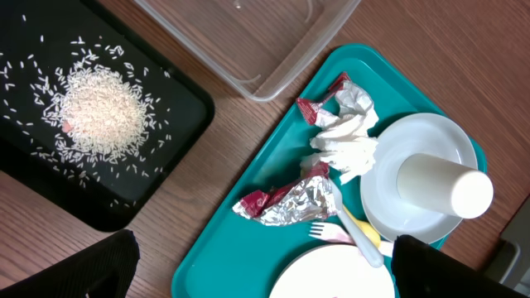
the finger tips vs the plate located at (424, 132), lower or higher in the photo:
lower
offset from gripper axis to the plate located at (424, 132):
right: 22 cm; down: 7 cm
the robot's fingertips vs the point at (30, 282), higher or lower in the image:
higher
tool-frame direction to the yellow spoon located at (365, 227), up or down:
down
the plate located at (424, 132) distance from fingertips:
37 cm
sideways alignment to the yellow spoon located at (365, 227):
right: 13 cm
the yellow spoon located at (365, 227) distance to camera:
36 cm
